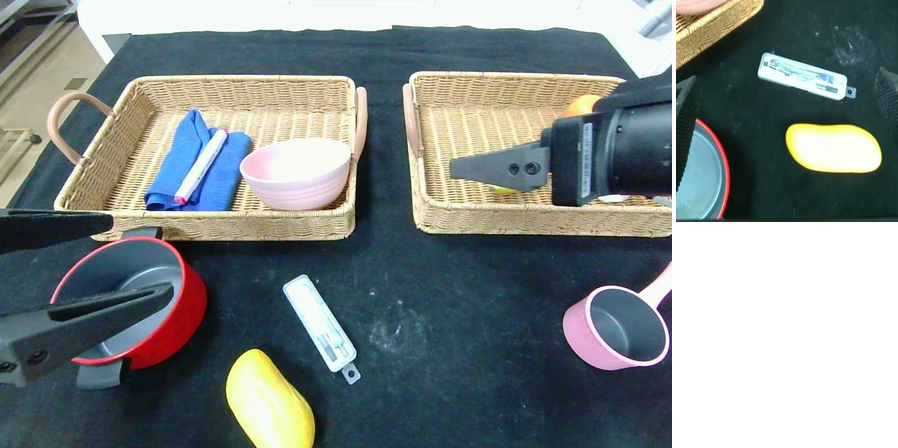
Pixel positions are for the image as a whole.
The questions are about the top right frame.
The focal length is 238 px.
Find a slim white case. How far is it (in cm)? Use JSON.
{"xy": [803, 76], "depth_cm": 33.2}
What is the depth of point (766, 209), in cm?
28.6
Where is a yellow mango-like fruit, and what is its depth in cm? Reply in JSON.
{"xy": [834, 147], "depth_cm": 27.7}
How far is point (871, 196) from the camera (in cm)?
30.9
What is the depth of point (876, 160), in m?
0.282
